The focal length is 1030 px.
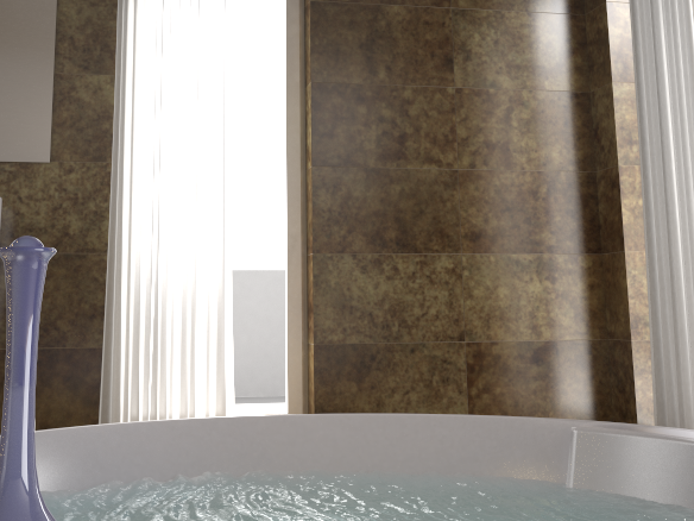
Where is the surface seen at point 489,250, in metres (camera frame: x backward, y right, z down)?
(-4.39, 0.60, -0.05)

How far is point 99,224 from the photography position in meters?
4.02

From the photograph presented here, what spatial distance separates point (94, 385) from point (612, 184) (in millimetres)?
2265

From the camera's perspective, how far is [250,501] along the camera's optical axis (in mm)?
2248

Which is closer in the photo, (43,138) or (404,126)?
(43,138)

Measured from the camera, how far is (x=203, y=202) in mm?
4110

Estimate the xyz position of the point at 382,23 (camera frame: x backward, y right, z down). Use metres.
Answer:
(-4.34, 0.15, -1.02)

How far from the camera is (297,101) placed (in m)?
4.34

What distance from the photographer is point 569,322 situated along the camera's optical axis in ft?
14.6

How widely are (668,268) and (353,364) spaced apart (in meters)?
1.27

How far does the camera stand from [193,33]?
4142 mm

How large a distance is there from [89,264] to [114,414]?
22.4 inches

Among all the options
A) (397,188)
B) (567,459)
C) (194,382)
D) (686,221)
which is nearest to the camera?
(567,459)

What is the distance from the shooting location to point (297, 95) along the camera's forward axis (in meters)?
4.34

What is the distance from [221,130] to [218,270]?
0.56 meters

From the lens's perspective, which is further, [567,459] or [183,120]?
[183,120]

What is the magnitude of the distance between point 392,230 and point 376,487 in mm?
1968

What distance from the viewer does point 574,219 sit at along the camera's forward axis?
4.49m

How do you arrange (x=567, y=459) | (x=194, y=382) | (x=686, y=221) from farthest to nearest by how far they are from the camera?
(x=194, y=382), (x=686, y=221), (x=567, y=459)

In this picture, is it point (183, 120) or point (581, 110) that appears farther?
point (581, 110)

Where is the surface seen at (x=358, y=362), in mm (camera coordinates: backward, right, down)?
(-4235, 43, 396)

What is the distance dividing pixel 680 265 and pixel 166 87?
208 cm

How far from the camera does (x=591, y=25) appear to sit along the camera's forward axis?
178 inches
